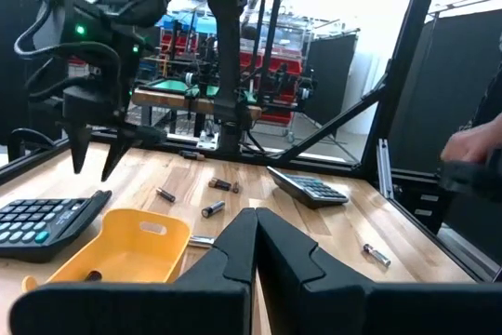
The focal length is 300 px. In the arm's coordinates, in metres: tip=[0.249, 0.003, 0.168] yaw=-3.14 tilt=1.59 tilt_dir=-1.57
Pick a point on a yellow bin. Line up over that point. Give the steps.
Yellow bin: at (131, 247)
Going straight down, the gripper lands: below the image
Error right in the image ≈ -0.110 m
Error up in the image ≈ 0.215 m
Image right, in the arm's axes = (cos(yaw), sin(yaw)) = (cos(-3.14), sin(-3.14)) = (-1.000, -0.002)
Image up, in the arm's axes = (-sin(yaw), cos(yaw)) = (0.002, -1.000)
Move = error right × image right + error up × image up = -0.110 × (-1.000, -0.002) + 0.215 × (0.002, -1.000) = (0.110, -0.215) m
Goal = tip + move = (0.249, 0.003) + (0.110, -0.215) = (0.359, -0.212) m
Distance to move = √(0.110² + (-0.215)²) = 0.242 m
Already lined up (within 0.02 m)? 0.242 ≥ 0.02, so no
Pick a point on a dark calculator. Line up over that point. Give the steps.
Dark calculator: at (33, 222)
Going straight down, the gripper lands: below the image
Error right in the image ≈ -0.230 m
Error up in the image ≈ 0.221 m
Image right, in the arm's axes = (cos(yaw), sin(yaw)) = (cos(-3.14), sin(-3.14)) = (-1.000, -0.002)
Image up, in the arm's axes = (-sin(yaw), cos(yaw)) = (0.002, -1.000)
Move = error right × image right + error up × image up = -0.230 × (-1.000, -0.002) + 0.221 × (0.002, -1.000) = (0.230, -0.221) m
Goal = tip + move = (0.249, 0.003) + (0.230, -0.221) = (0.479, -0.218) m
Distance to move = √(0.230² + (-0.221)²) = 0.319 m
Already lined up (within 0.02 m)? 0.319 ≥ 0.02, so no
